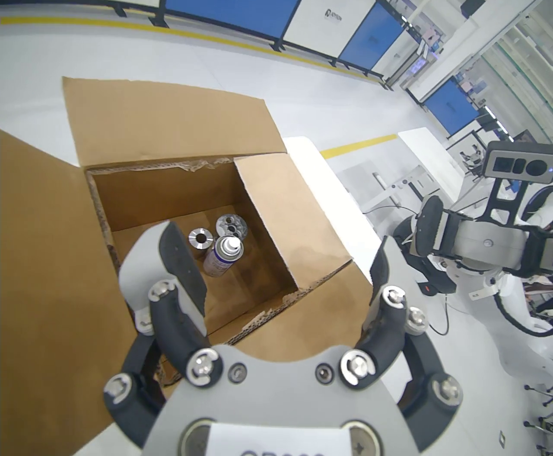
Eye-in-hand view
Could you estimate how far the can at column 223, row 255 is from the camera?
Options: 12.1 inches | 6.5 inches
12.1 inches
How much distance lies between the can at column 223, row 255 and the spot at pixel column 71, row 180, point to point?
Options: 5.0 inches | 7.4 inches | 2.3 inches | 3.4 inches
7.4 inches
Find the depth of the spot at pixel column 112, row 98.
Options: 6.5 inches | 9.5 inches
9.5 inches
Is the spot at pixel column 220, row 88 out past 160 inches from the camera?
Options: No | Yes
No
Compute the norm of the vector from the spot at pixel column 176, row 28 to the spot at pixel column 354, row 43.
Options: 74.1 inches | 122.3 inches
122.3 inches
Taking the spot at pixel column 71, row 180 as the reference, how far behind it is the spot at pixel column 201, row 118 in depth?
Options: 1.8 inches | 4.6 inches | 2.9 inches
4.6 inches
